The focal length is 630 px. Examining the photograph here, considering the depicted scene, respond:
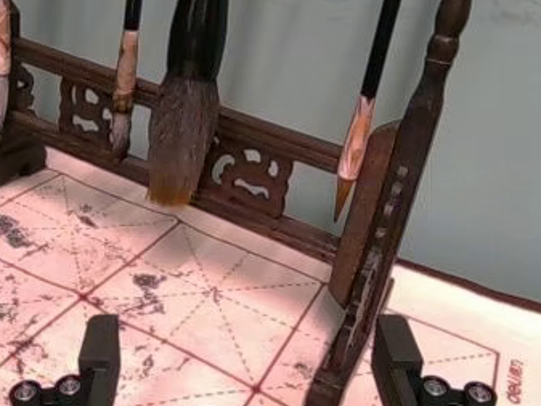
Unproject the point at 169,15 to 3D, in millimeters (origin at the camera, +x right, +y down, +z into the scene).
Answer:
(-69, -129, 419)

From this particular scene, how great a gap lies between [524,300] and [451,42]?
205mm

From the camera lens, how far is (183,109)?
0.928ft

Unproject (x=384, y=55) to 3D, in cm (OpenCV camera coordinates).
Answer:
(4.6, -6.0, 25.7)

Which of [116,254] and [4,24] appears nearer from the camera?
[4,24]

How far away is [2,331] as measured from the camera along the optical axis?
29.8 cm

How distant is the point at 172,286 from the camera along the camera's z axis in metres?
0.352

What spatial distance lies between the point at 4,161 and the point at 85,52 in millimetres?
109

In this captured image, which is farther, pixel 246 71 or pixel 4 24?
pixel 246 71

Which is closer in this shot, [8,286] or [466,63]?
[8,286]

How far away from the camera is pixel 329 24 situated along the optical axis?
0.387 m

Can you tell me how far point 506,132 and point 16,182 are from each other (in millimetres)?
311

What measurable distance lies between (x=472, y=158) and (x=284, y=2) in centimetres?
14.9

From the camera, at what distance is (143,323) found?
323mm

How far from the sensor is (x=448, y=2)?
24.5 centimetres

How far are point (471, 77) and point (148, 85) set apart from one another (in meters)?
0.187

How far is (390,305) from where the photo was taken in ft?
1.235

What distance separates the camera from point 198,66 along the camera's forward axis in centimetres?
27.9

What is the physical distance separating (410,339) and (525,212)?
261 millimetres

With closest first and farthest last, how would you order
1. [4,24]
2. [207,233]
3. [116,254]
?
1. [4,24]
2. [116,254]
3. [207,233]

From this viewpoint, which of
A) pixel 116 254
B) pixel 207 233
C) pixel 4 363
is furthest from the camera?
pixel 207 233

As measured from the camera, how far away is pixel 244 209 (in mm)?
321

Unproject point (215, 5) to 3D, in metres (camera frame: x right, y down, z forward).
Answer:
(-0.024, -0.087, 0.269)
